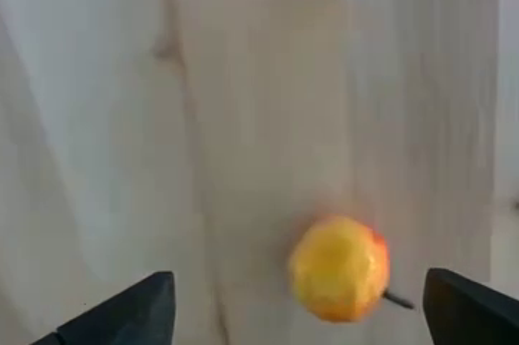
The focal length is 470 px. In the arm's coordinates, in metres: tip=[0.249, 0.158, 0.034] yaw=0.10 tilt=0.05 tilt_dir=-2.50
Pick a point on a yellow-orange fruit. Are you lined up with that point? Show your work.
Yellow-orange fruit: at (340, 268)
Where the gripper would land: (307, 231)
Gap right in the picture ≈ 0.010 m
Gap up in the picture ≈ -0.008 m
Picture right, in the arm's axes = (cos(yaw), sin(yaw)) = (cos(0.10), sin(0.10)) = (0.995, 0.100)
Picture up, in the arm's axes = (-sin(yaw), cos(yaw)) = (-0.100, 0.995)
Move = gap right · picture right + gap up · picture up = 0.010 · (0.995, 0.100) + (-0.008) · (-0.100, 0.995) = (0.011, -0.007) m
Goal = tip + move = (0.249, 0.158) + (0.011, -0.007) = (0.260, 0.151) m
Distance to move = √(0.011² + (-0.007)²) = 0.013 m
Lined up (within 0.02 m)? 0.013 < 0.02, so yes
